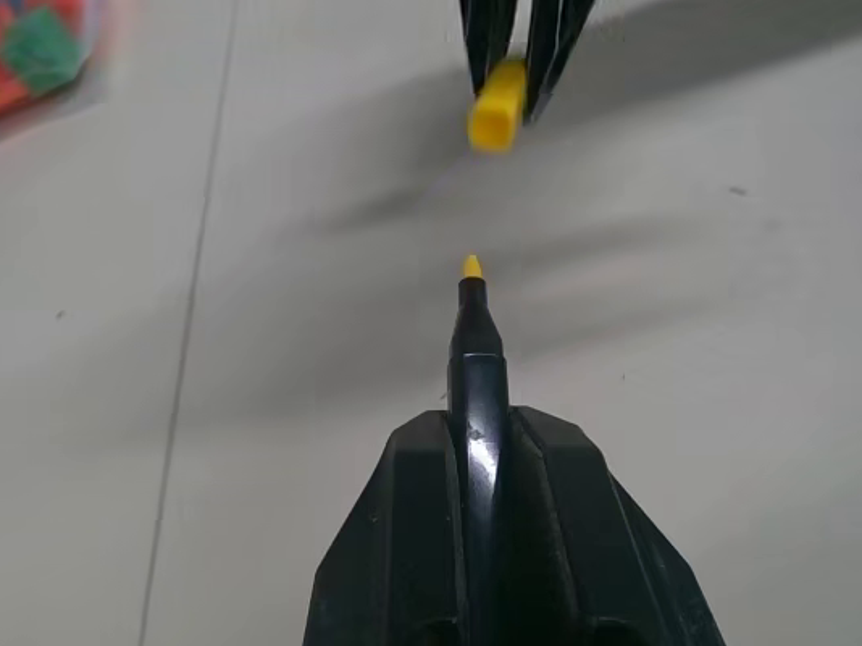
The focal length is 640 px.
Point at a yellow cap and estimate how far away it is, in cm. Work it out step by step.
Pixel: (494, 118)
Opposite edges: (476, 100), (521, 110)
Size in pixels = sqrt((521 - 476)^2 + (110 - 100)^2) = 46 px
True size: about 1.1 cm
Distance = focal length * true size / size in pixels = 640 * 1.1 / 46 = 15.3 cm
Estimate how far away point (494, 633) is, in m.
0.073
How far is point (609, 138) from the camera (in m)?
0.237
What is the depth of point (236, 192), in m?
0.307
